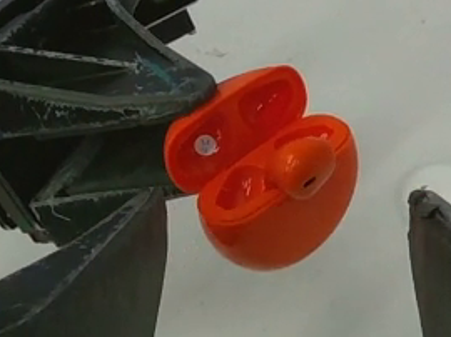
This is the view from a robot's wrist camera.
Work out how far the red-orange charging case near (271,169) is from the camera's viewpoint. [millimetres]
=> 167
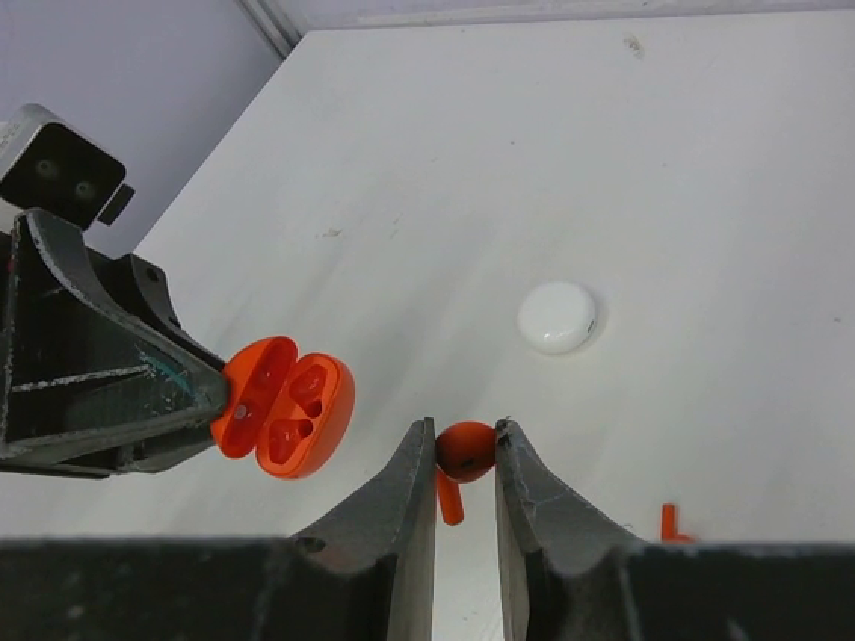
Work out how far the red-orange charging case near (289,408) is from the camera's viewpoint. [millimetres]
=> 217
